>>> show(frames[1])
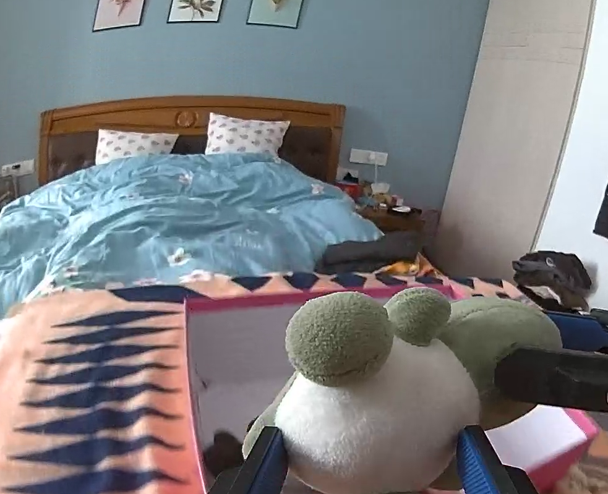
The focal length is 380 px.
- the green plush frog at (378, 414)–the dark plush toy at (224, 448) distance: 227 millimeters
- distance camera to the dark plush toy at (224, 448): 269 millimeters
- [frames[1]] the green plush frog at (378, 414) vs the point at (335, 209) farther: the point at (335, 209)
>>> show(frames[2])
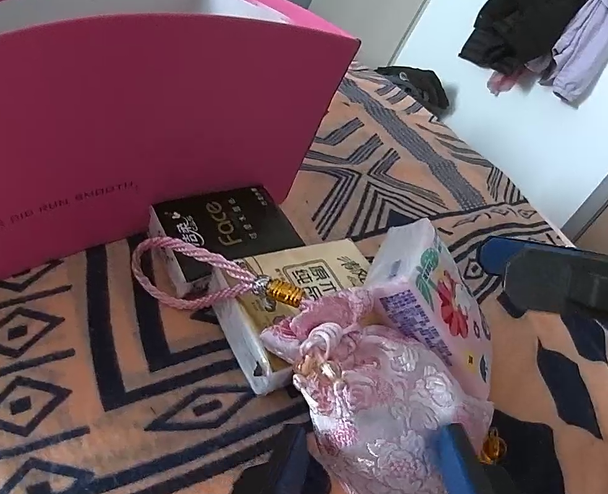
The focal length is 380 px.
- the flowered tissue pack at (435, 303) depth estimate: 133 millimeters
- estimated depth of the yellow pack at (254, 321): 134 millimeters
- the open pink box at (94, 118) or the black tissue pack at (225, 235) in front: the open pink box
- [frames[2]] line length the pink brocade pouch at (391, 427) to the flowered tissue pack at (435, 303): 50 millimeters
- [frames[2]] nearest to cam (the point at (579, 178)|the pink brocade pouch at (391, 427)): the pink brocade pouch at (391, 427)
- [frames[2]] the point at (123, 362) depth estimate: 129 millimeters
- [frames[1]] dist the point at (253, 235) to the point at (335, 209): 466 millimeters
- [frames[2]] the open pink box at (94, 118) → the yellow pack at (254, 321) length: 99 millimeters
